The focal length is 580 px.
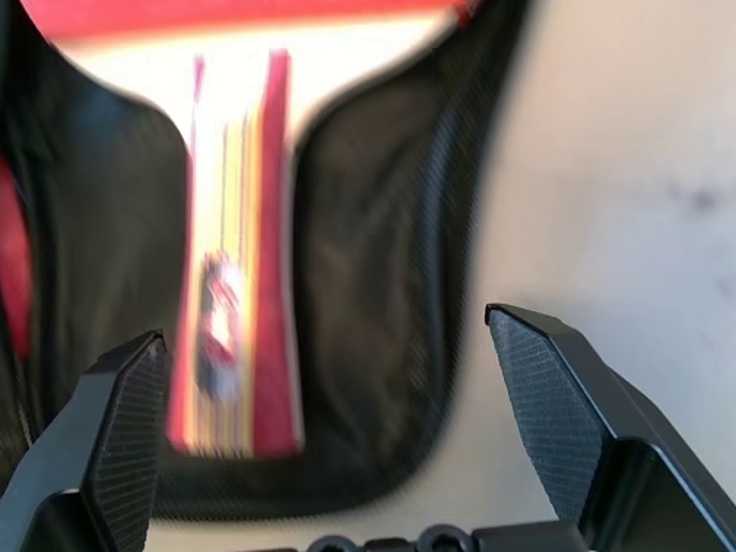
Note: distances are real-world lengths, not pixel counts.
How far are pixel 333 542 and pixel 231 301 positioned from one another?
0.09 meters

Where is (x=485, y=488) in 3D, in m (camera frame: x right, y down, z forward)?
(0.030, 0.055, 0.149)

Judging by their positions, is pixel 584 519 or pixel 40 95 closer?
pixel 584 519

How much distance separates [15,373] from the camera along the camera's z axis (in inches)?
6.10

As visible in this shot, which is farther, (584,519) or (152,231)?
(152,231)

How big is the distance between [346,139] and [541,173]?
0.05 m

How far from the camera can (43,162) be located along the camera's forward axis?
159mm

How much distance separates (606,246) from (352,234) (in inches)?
2.49

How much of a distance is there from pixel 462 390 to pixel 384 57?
8.8 cm

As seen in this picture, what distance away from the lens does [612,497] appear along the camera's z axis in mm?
82

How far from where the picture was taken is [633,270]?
0.14 m

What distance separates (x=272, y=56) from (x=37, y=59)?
7.1cm

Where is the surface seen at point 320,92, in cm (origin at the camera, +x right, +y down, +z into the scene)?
(-1.2, -4.7, 15.0)

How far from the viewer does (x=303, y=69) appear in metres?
0.15

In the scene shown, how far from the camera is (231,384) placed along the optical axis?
142mm

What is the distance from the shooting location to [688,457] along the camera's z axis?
74 millimetres

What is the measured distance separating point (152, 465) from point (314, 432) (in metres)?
0.06

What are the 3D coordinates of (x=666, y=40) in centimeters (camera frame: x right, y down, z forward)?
(7.3, -5.8, 14.8)

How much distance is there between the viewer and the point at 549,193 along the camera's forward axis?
0.491 ft

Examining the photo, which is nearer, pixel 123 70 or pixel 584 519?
pixel 584 519

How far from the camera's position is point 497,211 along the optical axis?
0.15 metres
